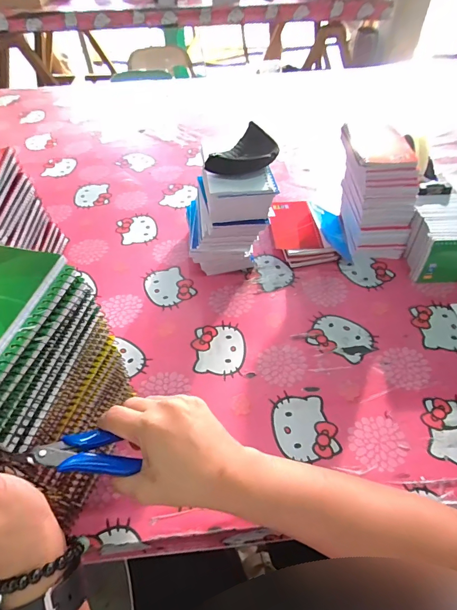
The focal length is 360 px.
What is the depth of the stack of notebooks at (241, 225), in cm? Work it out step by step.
Endpoints: (205, 171), (206, 275)
Real size ≈ 16.1 cm
Size in the image = √((206 - 205)² + (275 - 171)²) = 104 px
Distance from the camera = focal length · real size / size in the image = 360 · 16.1 / 104 = 55.7 cm
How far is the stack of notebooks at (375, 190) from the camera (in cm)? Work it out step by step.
Endpoints: (377, 123), (377, 258)
Real size ≈ 22.3 cm
Size in the image = 258 - 123 = 135 px
Distance from the camera = focal length · real size / size in the image = 360 · 22.3 / 135 = 59.5 cm
